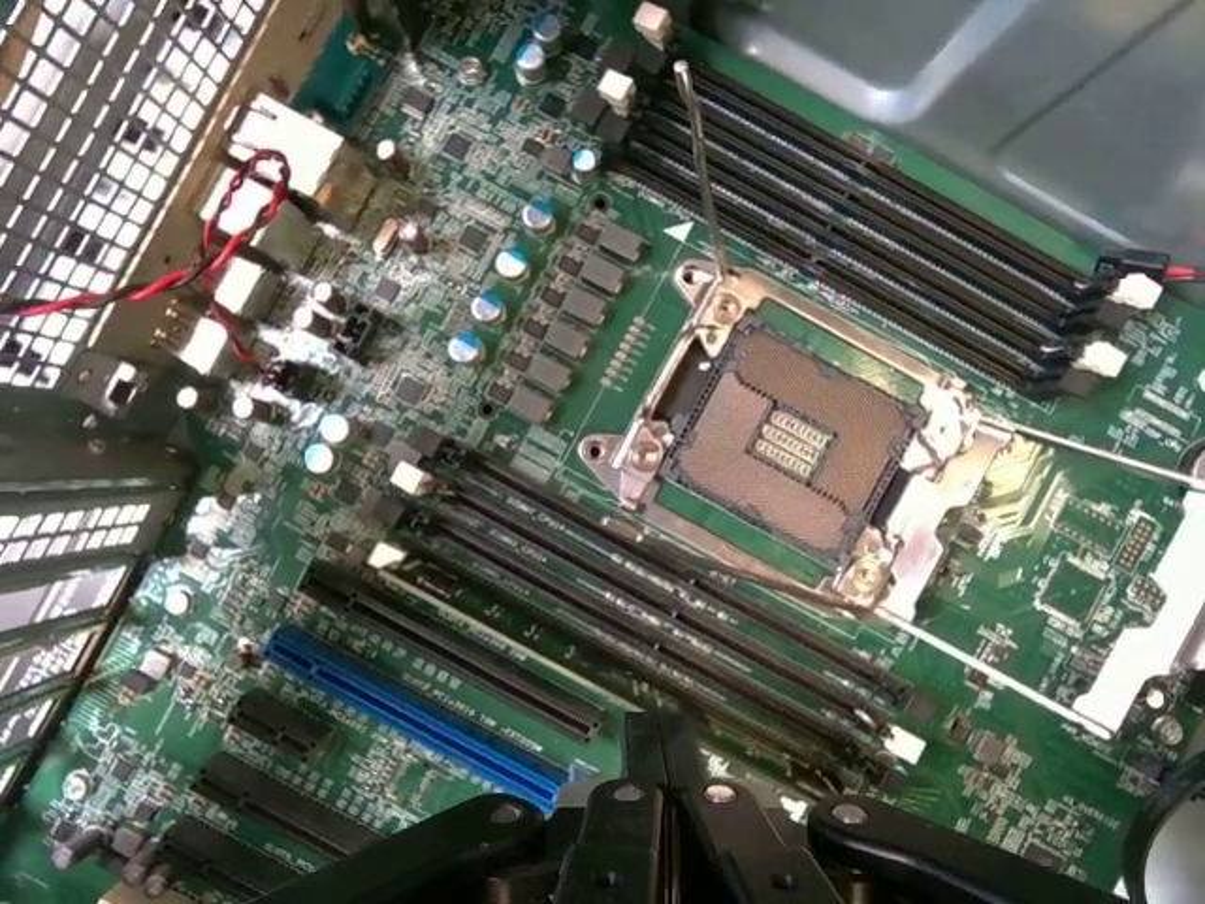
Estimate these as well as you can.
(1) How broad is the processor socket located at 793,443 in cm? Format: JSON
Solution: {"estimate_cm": 6}
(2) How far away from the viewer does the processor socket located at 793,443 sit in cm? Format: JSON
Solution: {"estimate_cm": 21}
